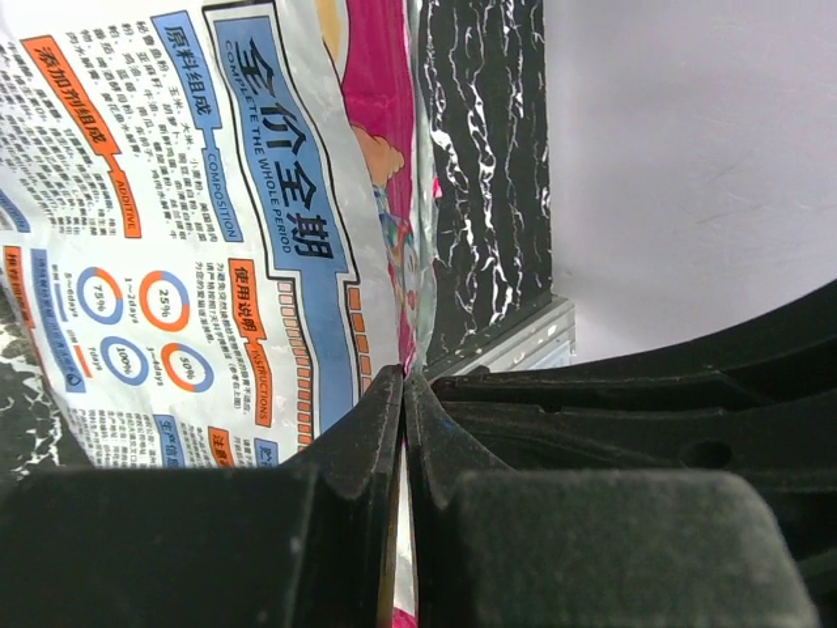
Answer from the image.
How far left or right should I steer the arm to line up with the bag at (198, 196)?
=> 0.070 m to the left.
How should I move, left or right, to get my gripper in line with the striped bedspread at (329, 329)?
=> This photo doesn't show any striped bedspread.
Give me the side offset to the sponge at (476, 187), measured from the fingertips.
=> I'd need a view that shows the sponge, and this one doesn't.
